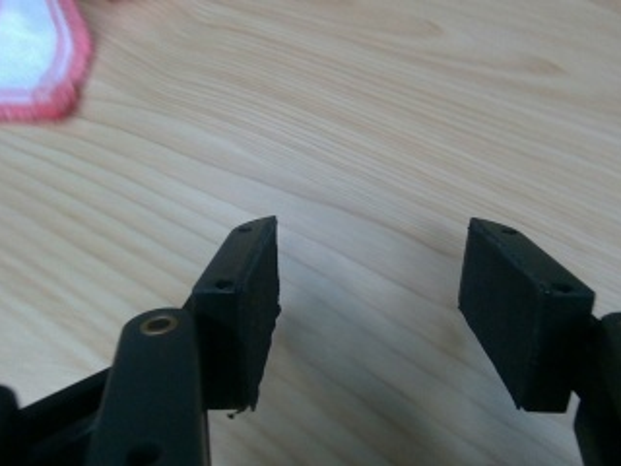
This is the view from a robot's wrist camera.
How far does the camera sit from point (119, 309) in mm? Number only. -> 119
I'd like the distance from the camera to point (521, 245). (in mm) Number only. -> 80
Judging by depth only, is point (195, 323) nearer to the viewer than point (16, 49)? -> Yes
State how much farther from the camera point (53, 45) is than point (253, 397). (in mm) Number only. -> 102
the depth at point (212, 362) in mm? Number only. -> 72
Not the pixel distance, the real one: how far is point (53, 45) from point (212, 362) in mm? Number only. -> 170
